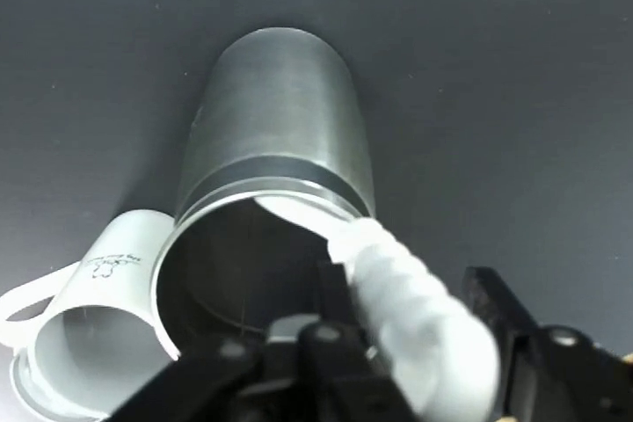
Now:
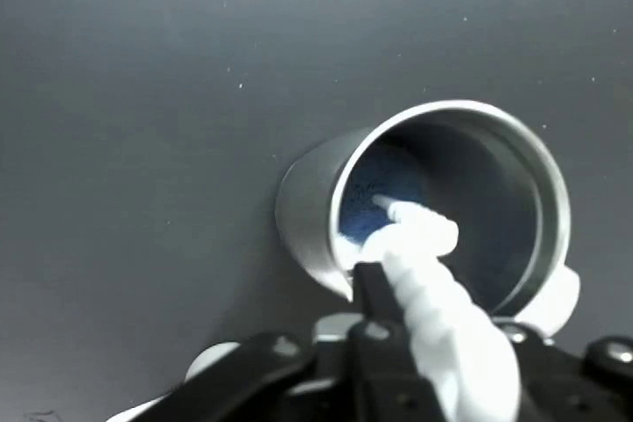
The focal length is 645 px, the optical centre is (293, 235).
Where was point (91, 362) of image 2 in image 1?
[5, 232]
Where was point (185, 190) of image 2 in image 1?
[64, 50]
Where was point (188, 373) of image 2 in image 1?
[99, 241]
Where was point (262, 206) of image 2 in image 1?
[152, 64]
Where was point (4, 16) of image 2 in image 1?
out of view
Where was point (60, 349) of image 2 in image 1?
out of view
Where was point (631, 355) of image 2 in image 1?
on the gripper
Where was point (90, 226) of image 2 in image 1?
out of view
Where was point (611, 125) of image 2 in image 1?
out of view
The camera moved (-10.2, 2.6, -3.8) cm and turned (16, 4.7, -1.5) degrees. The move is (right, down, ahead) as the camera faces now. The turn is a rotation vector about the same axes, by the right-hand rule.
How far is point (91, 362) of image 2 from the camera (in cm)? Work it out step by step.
Same point in image 1: (5, 232)
Lens distortion: small
Corrected for the turn = (5, 232) rotated by (-16, -4.7, 1.5) degrees = (-76, 412)
Parallax in x = -76 - 91 = -167 px
Pixels from centre = -76 - 293 = -369 px
Depth = (focal length * move right - pixels from centre * move ahead) / parallax = (645 * (-10.2) - (-369) * (-3.8)) / (-167) = (-6579 - 1402.2) / (-167) = -7981.2 / (-167) = 47.8 cm
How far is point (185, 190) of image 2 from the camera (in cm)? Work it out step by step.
Same point in image 1: (64, 50)
Lens distortion: small
Corrected for the turn = (64, 50) rotated by (-16, -4.7, 1.5) degrees = (16, 226)
Parallax in x = 16 - 185 = -169 px
Pixels from centre = 16 - 293 = -277 px
Depth = (focal length * move right - pixels from centre * move ahead) / parallax = (645 * (-10.2) - (-277) * (-3.8)) / (-169) = (-6579 - 1052.6) / (-169) = -7631.6 / (-169) = 45.2 cm
